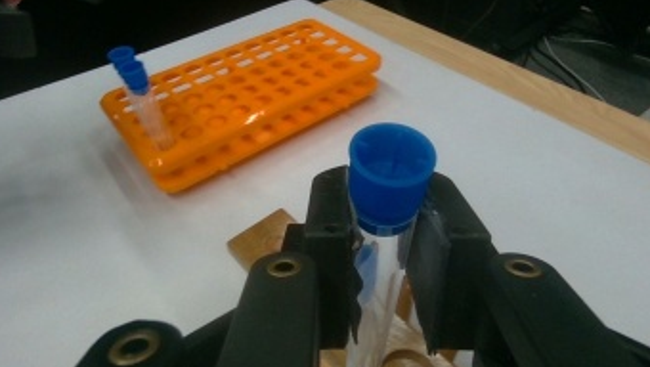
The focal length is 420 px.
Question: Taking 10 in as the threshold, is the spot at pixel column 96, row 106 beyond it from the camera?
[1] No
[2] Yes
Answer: 2

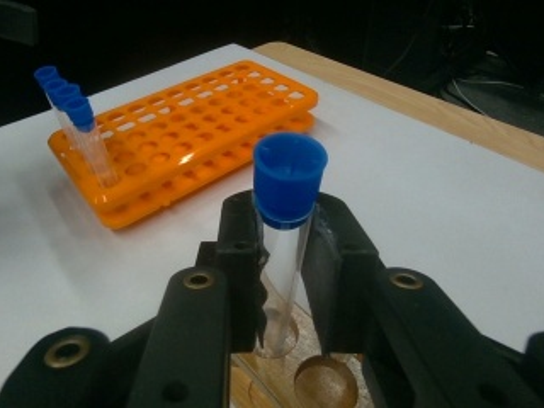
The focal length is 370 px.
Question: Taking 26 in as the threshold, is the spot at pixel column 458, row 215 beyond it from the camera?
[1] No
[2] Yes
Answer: 1

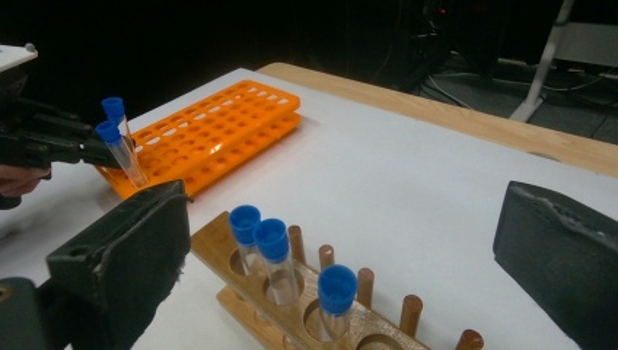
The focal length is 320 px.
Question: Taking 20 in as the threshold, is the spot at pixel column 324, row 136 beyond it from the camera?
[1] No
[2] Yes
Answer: 1

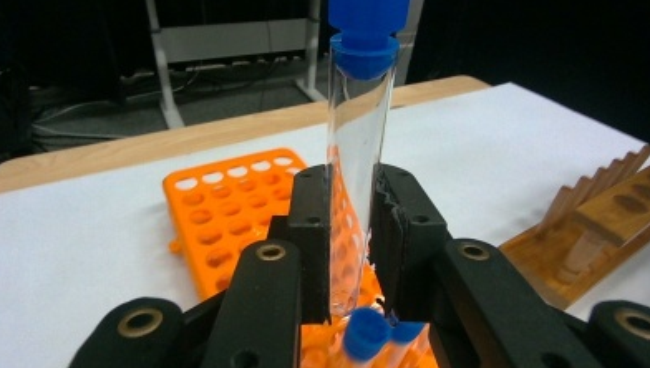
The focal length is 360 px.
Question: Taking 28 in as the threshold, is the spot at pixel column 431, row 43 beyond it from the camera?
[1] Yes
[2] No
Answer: 1

